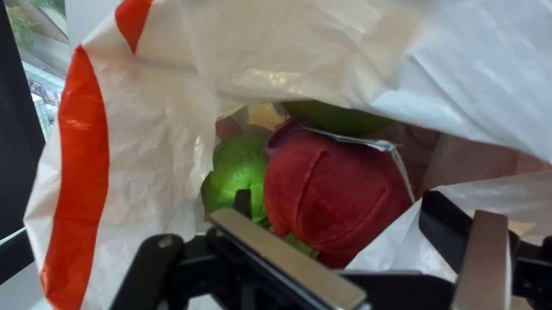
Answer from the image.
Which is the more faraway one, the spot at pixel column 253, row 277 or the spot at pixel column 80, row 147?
spot at pixel column 80, row 147

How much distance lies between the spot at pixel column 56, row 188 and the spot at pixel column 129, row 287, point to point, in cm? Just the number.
10

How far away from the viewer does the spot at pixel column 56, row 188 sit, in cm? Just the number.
15

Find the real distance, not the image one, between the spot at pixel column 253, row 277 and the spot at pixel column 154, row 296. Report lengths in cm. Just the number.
3

